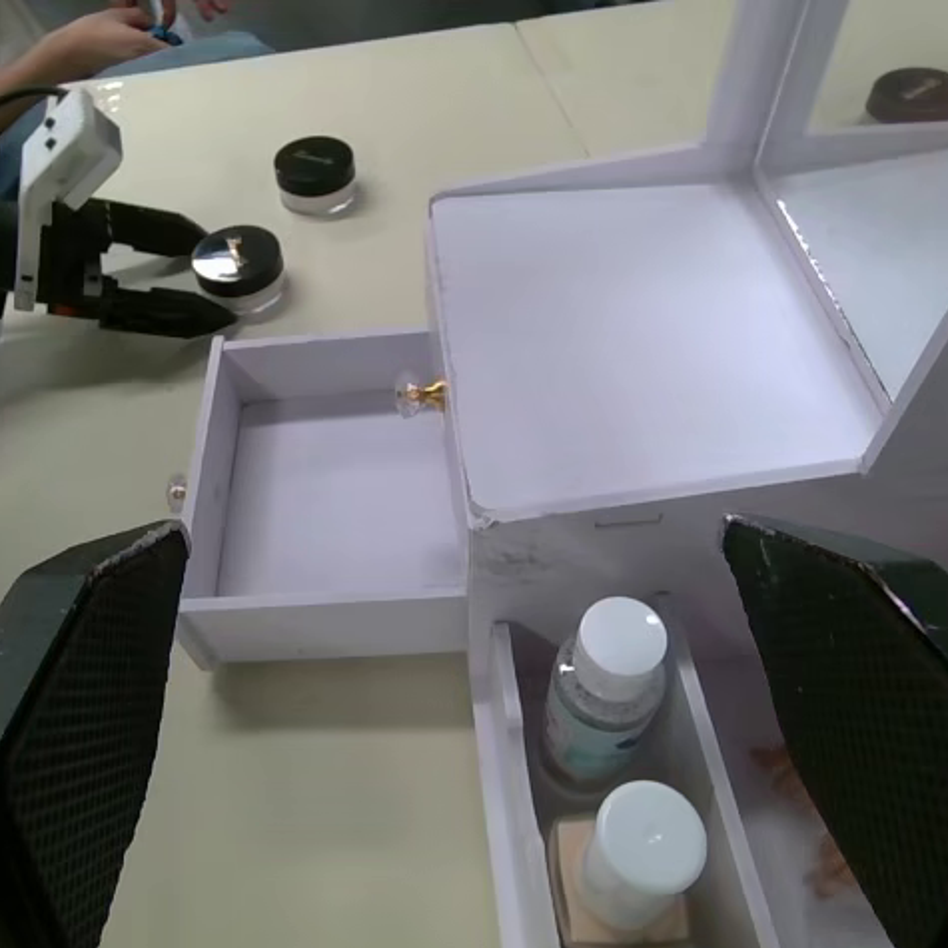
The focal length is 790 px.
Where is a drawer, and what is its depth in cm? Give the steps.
Position in the image: (328, 533)
Edge pixels: (314, 338), (325, 658)
Size in the image = √((325 - 314)² + (658 - 338)²) = 320 px
True size ≈ 15.0 cm
Depth = focal length · true size / size in the image = 790 · 15.0 / 320 = 37.0 cm
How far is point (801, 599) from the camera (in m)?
0.085
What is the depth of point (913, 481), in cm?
22.1
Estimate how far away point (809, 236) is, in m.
0.287
